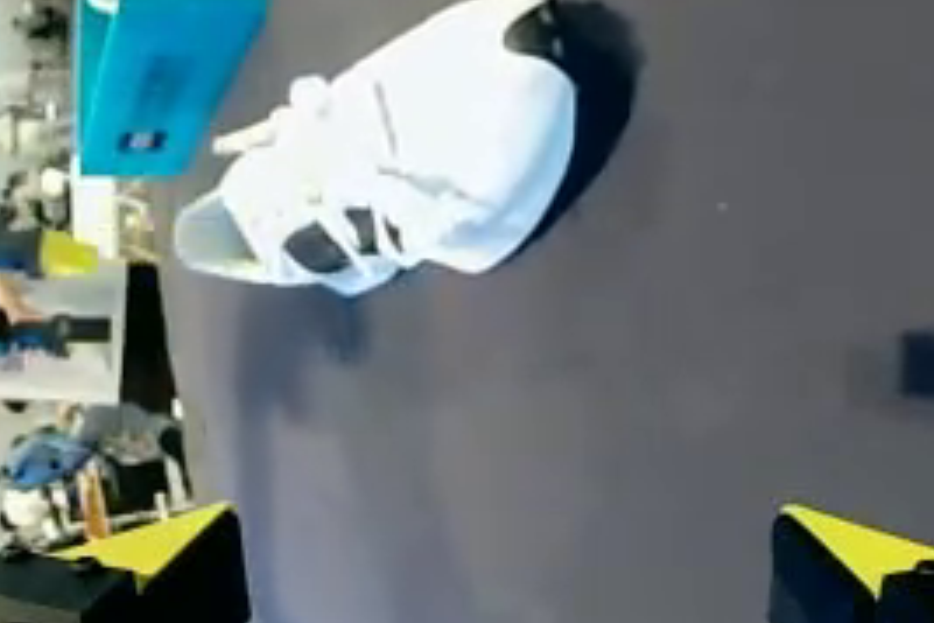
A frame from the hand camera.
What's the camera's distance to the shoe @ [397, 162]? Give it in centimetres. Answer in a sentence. The distance from the camera to the shoe @ [397, 162] is 31.1 centimetres.
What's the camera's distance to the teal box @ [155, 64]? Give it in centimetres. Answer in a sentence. The distance from the camera to the teal box @ [155, 64] is 63.0 centimetres.
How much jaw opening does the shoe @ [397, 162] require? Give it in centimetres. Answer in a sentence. A grasp on the shoe @ [397, 162] requires a jaw opening of about 9.4 centimetres.
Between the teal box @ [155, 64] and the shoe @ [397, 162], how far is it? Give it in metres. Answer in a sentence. The estimated distance from the teal box @ [155, 64] to the shoe @ [397, 162] is 0.454 metres.
